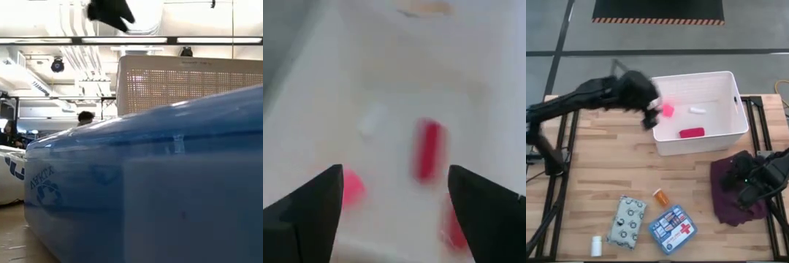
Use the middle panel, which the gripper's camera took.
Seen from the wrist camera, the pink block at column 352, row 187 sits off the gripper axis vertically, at 20.1cm down.
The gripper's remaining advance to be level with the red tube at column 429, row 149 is 33.0cm.
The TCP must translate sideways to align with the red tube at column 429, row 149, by 9.4cm right.
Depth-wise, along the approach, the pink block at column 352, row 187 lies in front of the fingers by 30.3cm.
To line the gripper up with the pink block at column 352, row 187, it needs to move 5.6cm left.
